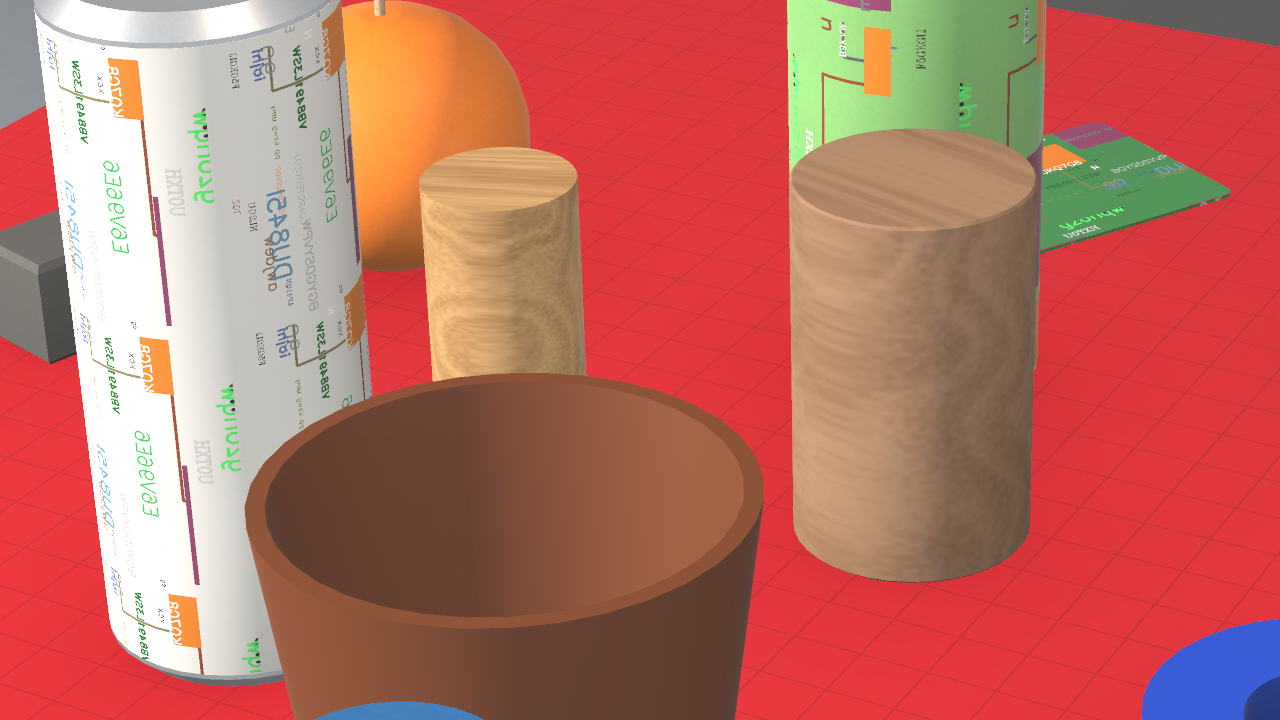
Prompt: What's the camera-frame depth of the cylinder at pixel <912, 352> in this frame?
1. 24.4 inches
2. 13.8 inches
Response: 1.

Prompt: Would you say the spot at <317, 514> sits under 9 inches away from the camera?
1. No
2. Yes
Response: 1.

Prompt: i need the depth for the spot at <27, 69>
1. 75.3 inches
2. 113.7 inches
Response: 2.

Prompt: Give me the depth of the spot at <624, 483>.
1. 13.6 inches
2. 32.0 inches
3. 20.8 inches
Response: 3.

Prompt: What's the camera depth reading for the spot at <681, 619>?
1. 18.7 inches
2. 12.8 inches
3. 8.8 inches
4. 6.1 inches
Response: 1.

